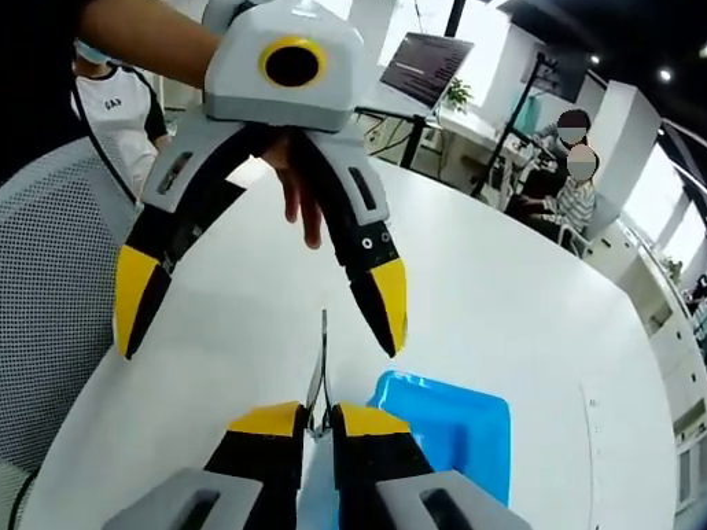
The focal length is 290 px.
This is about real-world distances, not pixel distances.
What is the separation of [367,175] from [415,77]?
742mm

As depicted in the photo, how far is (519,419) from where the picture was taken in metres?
0.251

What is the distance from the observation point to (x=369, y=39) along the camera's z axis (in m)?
3.040

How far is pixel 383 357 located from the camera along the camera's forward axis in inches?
10.48

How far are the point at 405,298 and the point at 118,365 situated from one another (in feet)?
0.753

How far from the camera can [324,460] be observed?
0.181 m

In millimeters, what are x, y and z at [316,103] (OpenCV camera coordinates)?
(-16, -79, 126)

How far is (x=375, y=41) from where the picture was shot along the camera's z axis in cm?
304.8

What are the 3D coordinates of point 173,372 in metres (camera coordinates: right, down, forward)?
(-0.143, 0.087, 0.189)

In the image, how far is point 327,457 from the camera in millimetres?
183

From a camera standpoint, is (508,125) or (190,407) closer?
(190,407)

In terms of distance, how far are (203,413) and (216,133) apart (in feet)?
0.629

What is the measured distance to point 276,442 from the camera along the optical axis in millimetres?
72

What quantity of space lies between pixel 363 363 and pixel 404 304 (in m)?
0.127

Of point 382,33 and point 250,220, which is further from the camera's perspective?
point 382,33

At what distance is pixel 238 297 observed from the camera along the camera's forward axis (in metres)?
0.264

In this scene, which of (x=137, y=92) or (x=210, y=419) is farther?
(x=137, y=92)
